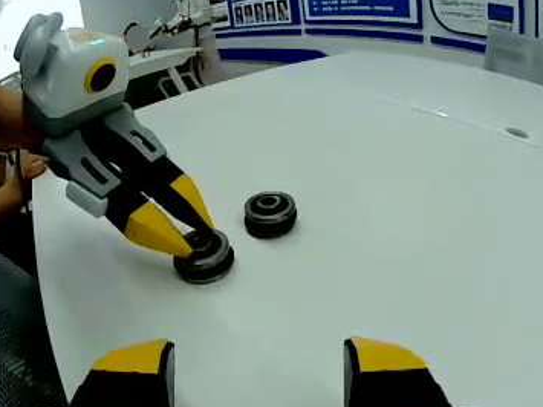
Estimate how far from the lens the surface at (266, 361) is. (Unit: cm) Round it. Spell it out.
seventeen centimetres
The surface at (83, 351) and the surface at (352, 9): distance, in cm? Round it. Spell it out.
two hundred seventy centimetres
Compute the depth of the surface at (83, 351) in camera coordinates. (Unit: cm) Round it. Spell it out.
seventeen centimetres
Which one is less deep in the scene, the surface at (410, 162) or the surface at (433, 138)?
the surface at (410, 162)
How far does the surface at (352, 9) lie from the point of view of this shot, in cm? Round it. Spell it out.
two hundred eighteen centimetres
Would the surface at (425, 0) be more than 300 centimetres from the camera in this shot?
no
